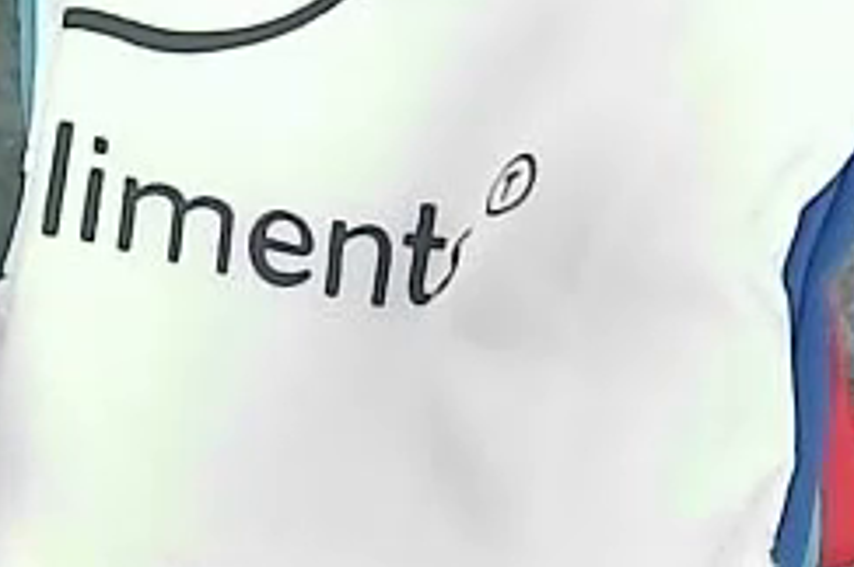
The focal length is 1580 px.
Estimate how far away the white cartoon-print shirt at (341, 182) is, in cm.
26.2
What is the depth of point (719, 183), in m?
0.255
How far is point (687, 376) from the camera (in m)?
0.252
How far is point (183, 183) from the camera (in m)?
0.252
